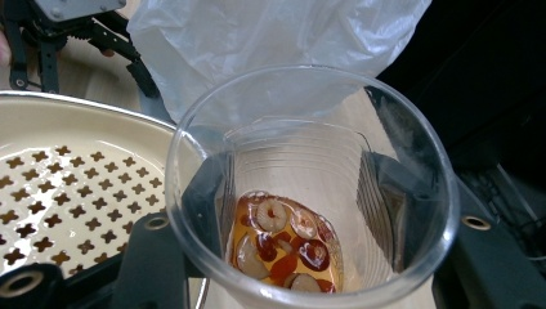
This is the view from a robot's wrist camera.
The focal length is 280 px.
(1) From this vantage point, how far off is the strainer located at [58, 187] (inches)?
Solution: 6.2
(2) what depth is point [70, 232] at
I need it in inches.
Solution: 5.9
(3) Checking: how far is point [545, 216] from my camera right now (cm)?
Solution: 174.3
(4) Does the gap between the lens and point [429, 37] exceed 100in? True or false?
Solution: false
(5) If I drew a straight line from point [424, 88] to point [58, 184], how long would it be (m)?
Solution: 1.764
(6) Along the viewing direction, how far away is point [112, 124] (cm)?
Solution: 17.5
